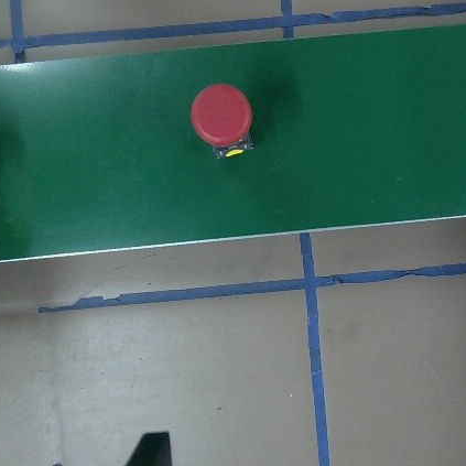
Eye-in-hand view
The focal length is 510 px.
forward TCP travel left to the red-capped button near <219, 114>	0.195 metres
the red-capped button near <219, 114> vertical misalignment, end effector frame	up 0.131 metres
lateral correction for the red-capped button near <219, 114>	left
